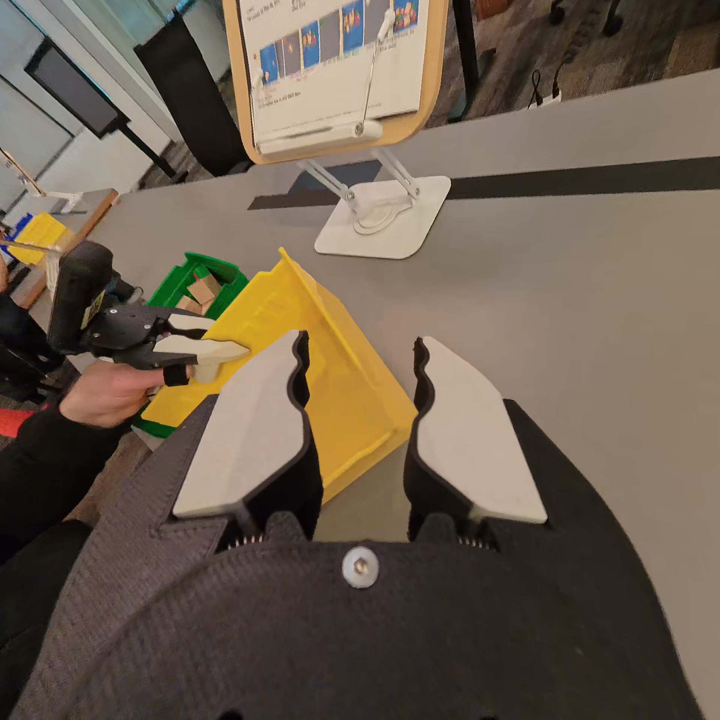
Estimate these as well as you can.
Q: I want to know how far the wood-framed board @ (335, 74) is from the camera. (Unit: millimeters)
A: 342
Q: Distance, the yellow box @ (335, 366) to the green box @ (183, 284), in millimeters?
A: 442
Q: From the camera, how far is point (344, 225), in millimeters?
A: 562
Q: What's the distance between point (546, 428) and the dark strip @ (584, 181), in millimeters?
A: 318
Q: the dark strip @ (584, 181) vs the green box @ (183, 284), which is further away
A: green box
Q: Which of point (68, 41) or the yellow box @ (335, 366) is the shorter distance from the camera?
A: yellow box @ (335, 366)
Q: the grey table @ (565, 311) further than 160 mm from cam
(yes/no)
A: Yes
